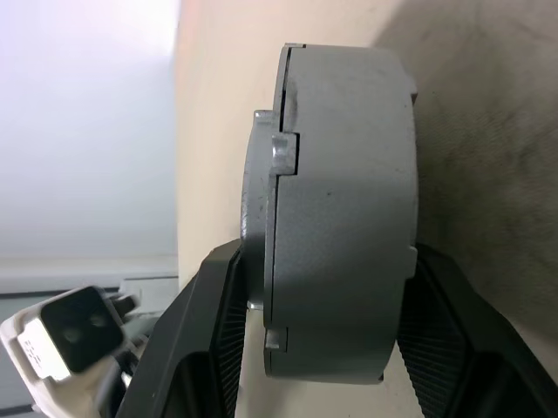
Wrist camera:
point-to-point distance pixel [414, 97]–the closed grey motor housing at pixel [340, 210] (cm): 3.1
distance between pixel [527, 268] and pixel [517, 190] (cm): 1.8
distance from camera to the closed grey motor housing at pixel [340, 210] (cm): 6.6
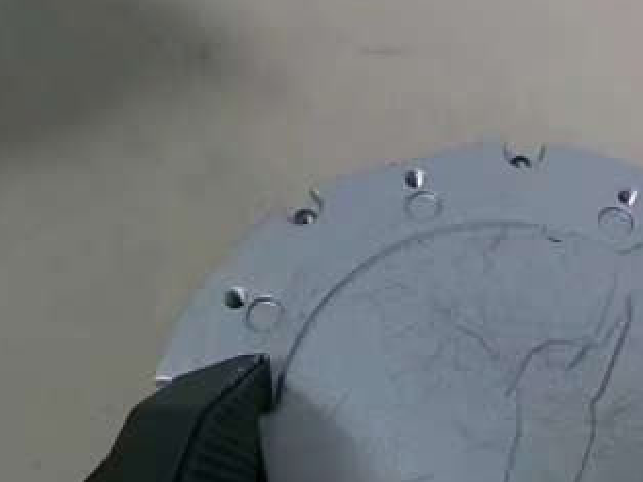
point-to-point distance pixel [447, 189]–the lid at pixel [508, 435] (cm): 3.6
distance between pixel [359, 273] and pixel [515, 286] (cm): 2.0
distance from camera to the lid at pixel [508, 435] (cm): 9.0
